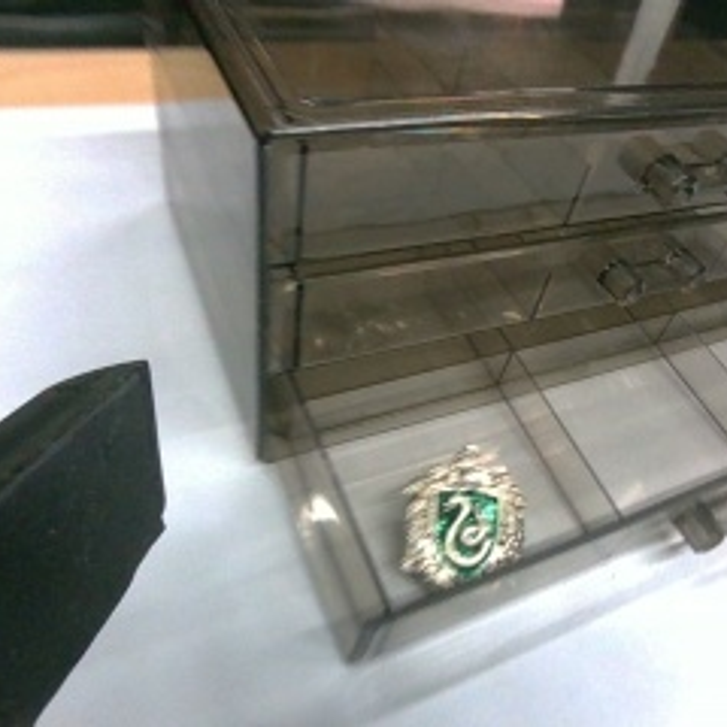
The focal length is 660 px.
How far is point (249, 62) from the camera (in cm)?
13.0
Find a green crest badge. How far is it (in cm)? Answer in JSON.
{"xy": [464, 495], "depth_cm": 19.5}
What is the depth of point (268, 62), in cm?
13.2
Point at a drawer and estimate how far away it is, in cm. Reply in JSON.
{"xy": [380, 301], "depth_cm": 16.2}
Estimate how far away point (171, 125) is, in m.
0.21
